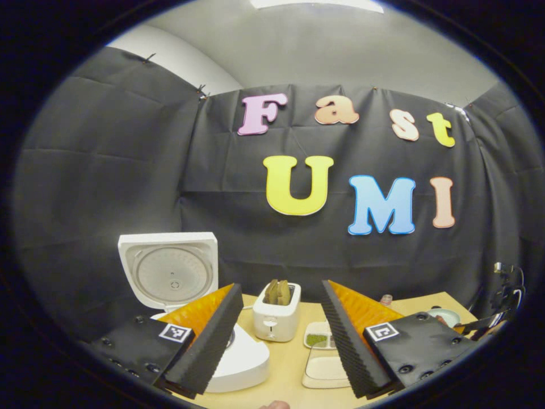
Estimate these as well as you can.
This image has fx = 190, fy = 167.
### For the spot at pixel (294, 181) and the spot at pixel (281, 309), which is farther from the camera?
The spot at pixel (294, 181)

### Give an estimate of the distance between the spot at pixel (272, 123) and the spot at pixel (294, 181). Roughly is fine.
About 16 inches

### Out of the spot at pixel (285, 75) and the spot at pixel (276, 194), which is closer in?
The spot at pixel (276, 194)

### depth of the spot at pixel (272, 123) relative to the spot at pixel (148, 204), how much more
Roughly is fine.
About 6 inches

